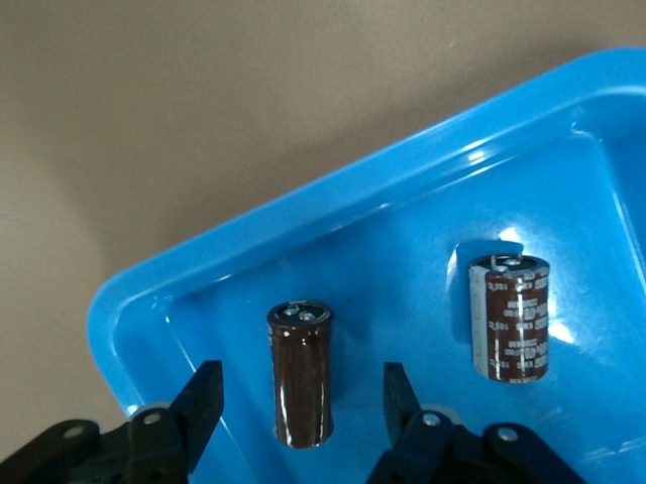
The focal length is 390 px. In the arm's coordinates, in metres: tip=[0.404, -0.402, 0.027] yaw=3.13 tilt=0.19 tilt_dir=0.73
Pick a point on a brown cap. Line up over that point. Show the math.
Brown cap: at (302, 370)
Going straight down, the gripper lands at: (304, 386)
Error right in the image ≈ 0.000 m
Error up in the image ≈ 0.008 m
Image right, in the arm's axes = (cos(yaw), sin(yaw)) = (cos(3.13), sin(3.13)) = (-1.000, 0.012)
Image up, in the arm's axes = (-sin(yaw), cos(yaw)) = (-0.012, -1.000)
Move = error right · image right + error up · image up = 0.000 · (-1.000, 0.012) + 0.008 · (-0.012, -1.000) = (0.000, -0.008) m
New position = tip + move = (0.404, -0.402) + (0.000, -0.008) = (0.404, -0.410) m
Distance to move = √(0.000² + (-0.008)²) = 0.008 m
Lined up already (within 0.02 m)? 0.008 < 0.02, so yes
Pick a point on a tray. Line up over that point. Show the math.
Tray: at (333, 202)
Going straight down, the gripper lands at: (304, 386)
Error right in the image ≈ 0.015 m
Error up in the image ≈ 0.081 m
Image right, in the arm's axes = (cos(yaw), sin(yaw)) = (cos(3.13), sin(3.13)) = (-1.000, 0.012)
Image up, in the arm's axes = (-sin(yaw), cos(yaw)) = (-0.012, -1.000)
Move = error right · image right + error up · image up = 0.015 · (-1.000, 0.012) + 0.081 · (-0.012, -1.000) = (-0.016, -0.081) m
New position = tip + move = (0.404, -0.402) + (-0.016, -0.081) = (0.388, -0.483) m
Distance to move = √((-0.016)² + (-0.081)²) = 0.083 m
Lined up already (within 0.02 m)? 0.083 ≥ 0.02, so no
